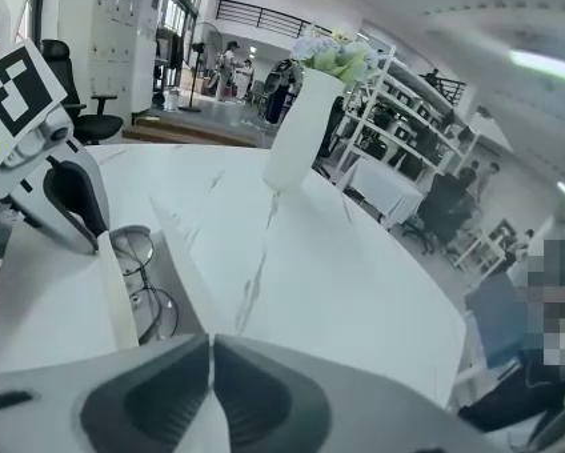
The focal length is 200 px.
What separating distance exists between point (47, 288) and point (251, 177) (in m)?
0.40

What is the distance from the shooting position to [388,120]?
2.53 m

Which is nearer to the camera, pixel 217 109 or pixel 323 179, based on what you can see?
pixel 323 179

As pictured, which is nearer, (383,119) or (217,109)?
(383,119)

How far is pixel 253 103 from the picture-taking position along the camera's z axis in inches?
175.53

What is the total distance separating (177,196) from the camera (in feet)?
0.94

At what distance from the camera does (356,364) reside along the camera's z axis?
7.97 inches

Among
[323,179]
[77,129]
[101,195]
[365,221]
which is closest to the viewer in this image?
[101,195]

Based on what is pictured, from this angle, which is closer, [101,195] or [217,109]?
[101,195]

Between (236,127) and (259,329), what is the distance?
330.6cm

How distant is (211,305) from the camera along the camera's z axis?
178 mm

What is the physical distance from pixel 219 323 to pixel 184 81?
5.57 m

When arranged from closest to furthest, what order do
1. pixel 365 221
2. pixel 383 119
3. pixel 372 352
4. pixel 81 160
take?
pixel 81 160 < pixel 372 352 < pixel 365 221 < pixel 383 119

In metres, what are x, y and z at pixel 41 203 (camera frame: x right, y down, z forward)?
(-0.191, -0.024, 0.087)

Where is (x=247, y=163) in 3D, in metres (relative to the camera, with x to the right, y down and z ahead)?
(-0.083, -0.161, 0.494)

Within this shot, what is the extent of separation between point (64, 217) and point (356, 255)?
0.42 meters

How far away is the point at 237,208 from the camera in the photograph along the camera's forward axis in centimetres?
32.5

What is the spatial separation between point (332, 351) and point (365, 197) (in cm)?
216.0

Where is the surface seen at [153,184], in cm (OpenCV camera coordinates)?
(-20.9, -7.5, 28.4)

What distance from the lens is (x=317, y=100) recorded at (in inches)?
13.67

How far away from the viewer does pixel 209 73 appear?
379.8cm

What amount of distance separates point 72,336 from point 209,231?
0.20 m

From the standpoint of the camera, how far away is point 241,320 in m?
0.18
